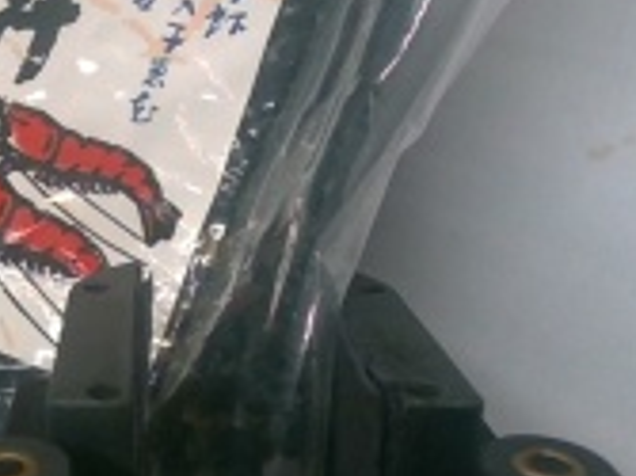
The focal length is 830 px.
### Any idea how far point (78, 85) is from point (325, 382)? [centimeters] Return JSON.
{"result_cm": 5.1}

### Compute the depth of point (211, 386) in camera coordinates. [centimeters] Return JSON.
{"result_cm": 8.6}

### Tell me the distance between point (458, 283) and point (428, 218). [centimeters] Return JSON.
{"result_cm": 1.5}

